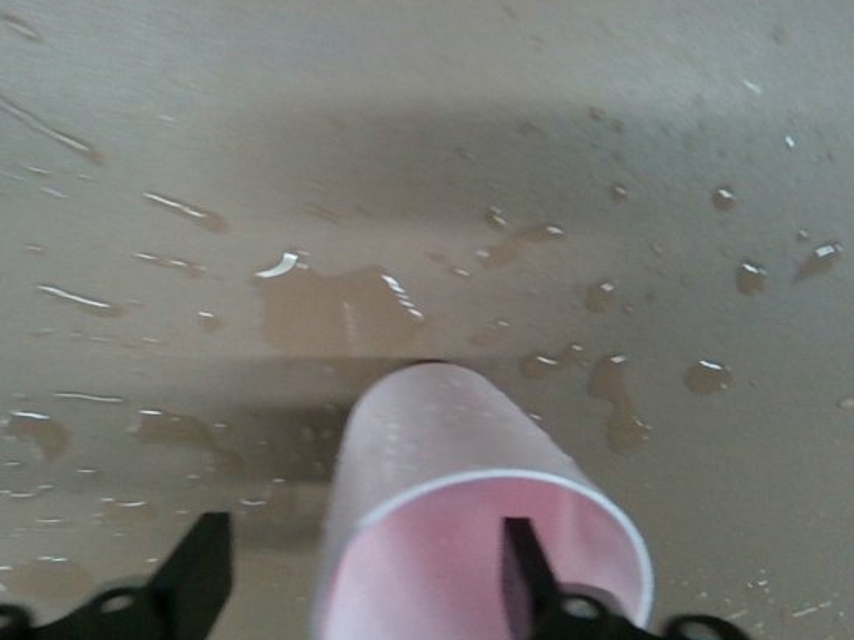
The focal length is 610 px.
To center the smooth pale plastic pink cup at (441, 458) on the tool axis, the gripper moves 19 millimeters to the right and 38 millimeters up.
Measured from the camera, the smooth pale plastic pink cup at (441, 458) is 130 millimeters away.
